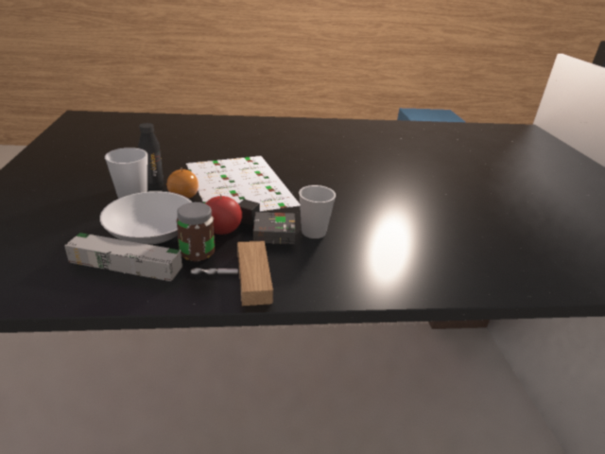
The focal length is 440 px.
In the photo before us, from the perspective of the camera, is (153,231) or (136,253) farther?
(153,231)

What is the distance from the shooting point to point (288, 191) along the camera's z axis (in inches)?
42.57

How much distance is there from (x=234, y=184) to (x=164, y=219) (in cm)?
22.6

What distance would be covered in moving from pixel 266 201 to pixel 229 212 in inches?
7.13

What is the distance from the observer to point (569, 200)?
3.734 feet

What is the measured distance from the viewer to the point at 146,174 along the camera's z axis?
3.169ft

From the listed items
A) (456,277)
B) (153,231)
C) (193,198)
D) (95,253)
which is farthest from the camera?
(193,198)

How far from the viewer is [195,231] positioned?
2.550 ft

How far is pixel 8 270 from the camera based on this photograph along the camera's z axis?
764mm

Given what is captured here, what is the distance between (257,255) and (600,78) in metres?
1.269

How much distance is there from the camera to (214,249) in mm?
835

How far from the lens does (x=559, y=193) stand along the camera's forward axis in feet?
3.849

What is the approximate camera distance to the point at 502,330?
190.3 cm

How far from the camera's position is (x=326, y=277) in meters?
0.803

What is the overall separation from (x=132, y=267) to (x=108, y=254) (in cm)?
4.7

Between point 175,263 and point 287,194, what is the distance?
38.0 centimetres

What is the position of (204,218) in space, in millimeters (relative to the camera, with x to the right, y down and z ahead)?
(-172, -16, 777)

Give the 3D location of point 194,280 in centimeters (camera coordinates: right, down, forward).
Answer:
(-18.9, 9.3, 77.2)

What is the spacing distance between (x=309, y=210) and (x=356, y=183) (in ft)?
1.020

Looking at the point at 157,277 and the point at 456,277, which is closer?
the point at 157,277

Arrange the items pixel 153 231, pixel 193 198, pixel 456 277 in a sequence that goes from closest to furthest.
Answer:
pixel 456 277
pixel 153 231
pixel 193 198

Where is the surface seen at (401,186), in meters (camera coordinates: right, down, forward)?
(0.256, -0.104, 1.145)
